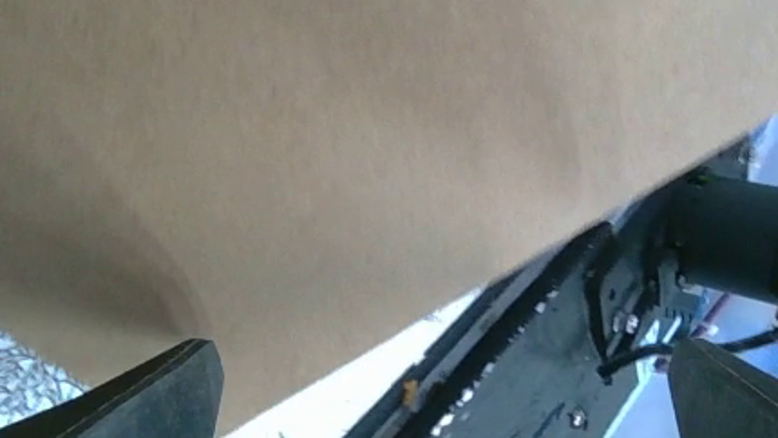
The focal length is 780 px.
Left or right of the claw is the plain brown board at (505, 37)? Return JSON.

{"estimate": "right"}

